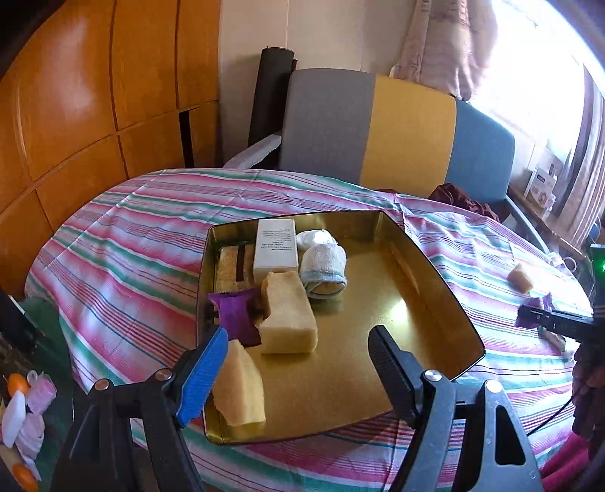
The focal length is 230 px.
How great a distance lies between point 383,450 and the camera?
0.500 ft

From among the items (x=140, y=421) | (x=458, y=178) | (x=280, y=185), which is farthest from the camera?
(x=458, y=178)

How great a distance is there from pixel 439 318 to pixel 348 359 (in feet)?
0.431

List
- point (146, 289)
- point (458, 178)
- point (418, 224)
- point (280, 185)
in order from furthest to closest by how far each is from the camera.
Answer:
point (458, 178)
point (280, 185)
point (418, 224)
point (146, 289)

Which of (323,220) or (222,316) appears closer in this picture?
(222,316)

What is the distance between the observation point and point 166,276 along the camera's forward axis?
0.304m

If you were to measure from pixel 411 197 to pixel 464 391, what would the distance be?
2.030 ft

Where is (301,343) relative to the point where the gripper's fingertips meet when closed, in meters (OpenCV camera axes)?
(0.004, 0.041, 0.084)

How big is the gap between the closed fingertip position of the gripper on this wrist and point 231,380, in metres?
0.075

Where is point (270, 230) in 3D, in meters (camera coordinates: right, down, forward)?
(-0.036, -0.044, 0.300)

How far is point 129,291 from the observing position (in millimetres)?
276

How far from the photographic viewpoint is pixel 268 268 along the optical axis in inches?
9.95

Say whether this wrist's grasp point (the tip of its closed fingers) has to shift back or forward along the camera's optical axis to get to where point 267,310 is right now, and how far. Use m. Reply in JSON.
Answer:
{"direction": "forward", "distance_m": 0.090}

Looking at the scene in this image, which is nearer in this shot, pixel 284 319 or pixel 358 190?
pixel 284 319

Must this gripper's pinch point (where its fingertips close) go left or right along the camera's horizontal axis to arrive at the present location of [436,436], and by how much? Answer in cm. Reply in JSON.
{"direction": "right", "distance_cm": 4.0}

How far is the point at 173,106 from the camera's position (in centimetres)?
77.6

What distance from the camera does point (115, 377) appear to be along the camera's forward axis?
18.2 cm

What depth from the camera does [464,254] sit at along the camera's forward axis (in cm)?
37.3

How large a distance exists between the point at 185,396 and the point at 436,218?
533 millimetres

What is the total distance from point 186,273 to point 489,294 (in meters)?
0.500

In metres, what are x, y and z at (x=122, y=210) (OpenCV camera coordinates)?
(-0.427, -0.129, 0.438)

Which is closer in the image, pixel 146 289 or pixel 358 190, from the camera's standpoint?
pixel 146 289

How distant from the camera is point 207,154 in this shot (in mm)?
1153

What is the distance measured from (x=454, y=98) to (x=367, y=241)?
0.949 meters

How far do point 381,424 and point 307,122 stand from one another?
3.417 ft

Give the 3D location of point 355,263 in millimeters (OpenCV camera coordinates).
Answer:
(86, 0, 336)

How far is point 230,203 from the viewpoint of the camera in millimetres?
451
